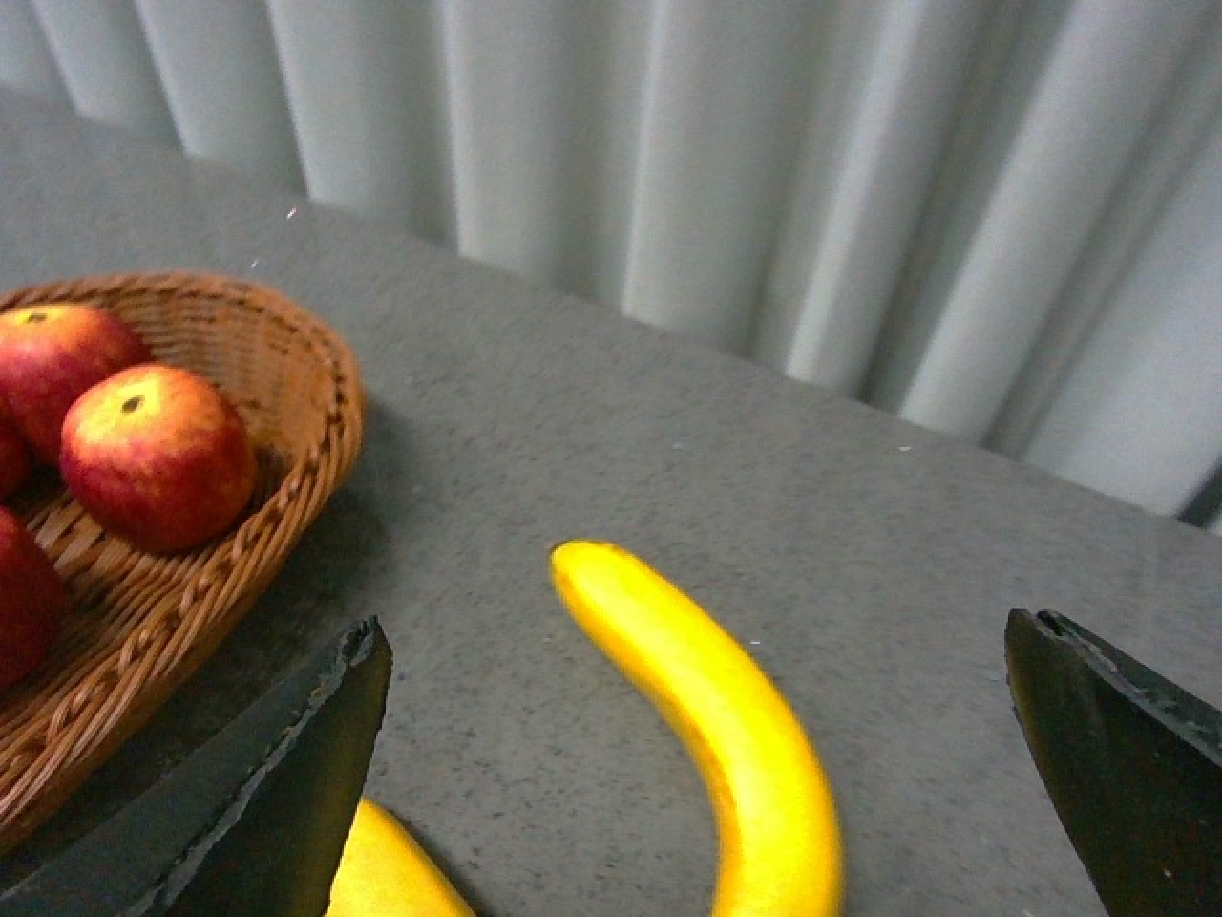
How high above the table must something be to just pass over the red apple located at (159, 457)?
69 millimeters
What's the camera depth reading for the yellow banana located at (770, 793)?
244 millimeters
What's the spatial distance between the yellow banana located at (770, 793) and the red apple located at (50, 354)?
354 millimeters
